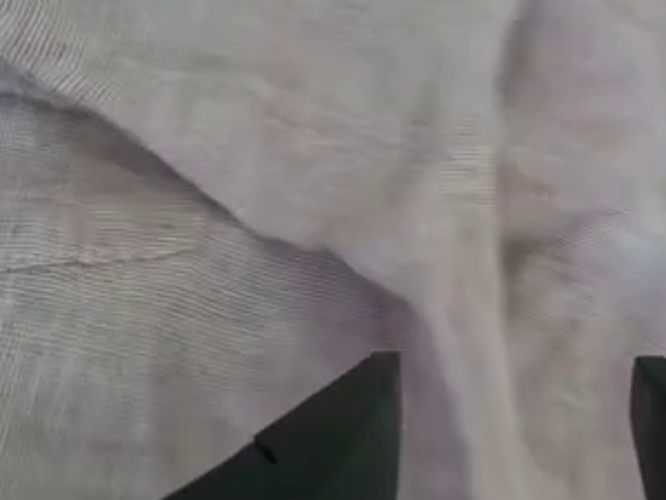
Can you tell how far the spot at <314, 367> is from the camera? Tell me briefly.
Close to 6.8 in.

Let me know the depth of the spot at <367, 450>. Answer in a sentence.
The depth is 3.2 in.

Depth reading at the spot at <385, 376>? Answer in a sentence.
The depth is 3.7 in.

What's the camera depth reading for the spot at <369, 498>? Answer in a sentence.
The camera is 3.4 in from the spot at <369, 498>.

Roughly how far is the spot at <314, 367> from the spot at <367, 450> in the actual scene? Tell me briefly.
Straight line: 3.6 in.

